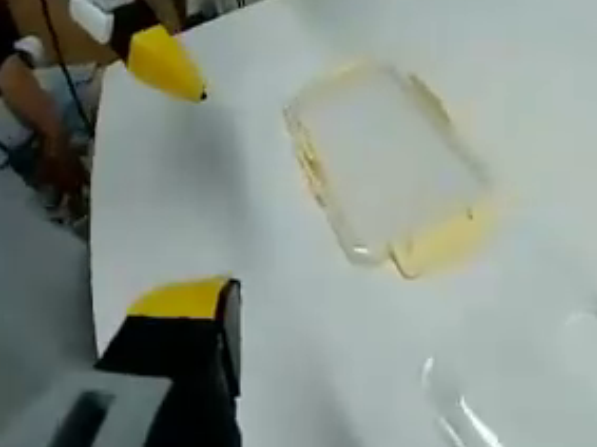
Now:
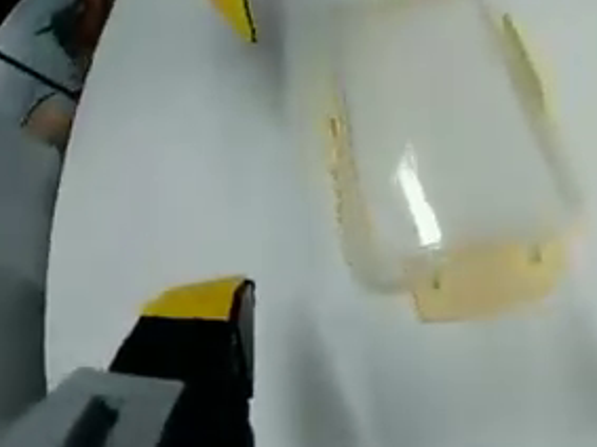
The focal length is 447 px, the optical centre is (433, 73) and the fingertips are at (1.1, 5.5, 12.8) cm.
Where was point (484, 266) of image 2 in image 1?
[438, 231]
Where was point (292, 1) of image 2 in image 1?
[248, 99]
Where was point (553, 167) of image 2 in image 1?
[468, 163]
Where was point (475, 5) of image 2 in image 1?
[388, 76]
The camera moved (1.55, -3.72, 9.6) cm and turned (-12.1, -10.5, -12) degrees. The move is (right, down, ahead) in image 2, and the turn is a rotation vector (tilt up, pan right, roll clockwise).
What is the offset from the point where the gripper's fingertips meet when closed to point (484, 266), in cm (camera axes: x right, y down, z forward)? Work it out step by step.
Same point in image 1: (438, 231)
Lens distortion: significant, but it mostly cancels in the depth
With the camera's turn undone = (438, 231) rotated by (12.1, 10.5, 12) degrees = (496, 139)
Disparity in y = 139 − 266 = -127 px
Pixels from centre = 139 − 73 = 66 px
Depth = (focal length × move down − pixels from centre × move ahead) / disparity = (447 × (-3.72) − 66 × 9.6) / (-127) = (-1662.84 − 633.6) / (-127) = -2296.44 / (-127) = 18.1 cm
Right of the camera ≈ 2.2 cm
Down from the camera ≈ 8.4 cm
From the fingertips = (right, down, depth) − fingertips = (2.2, 8.4, 18.1) − (1.1, 5.5, 12.8) = (1.1, 2.9, 5.3) cm
Is that point where the fingertips would close? no
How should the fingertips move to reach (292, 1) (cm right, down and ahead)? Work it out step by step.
Same point in image 1: (248, 99)
Lens distortion: too large to triangulate
Estimated depth ≈ 30.0 cm
Right of the camera ≈ -9.9 cm
Down from the camera ≈ -5.1 cm
From the fingertips = (right, down, depth) − fingertips = (-9.9, -5.1, 30.0) − (1.1, 5.5, 12.8) = (-11.0, -10.6, 17.2) cm
Is that point where the fingertips would close? no
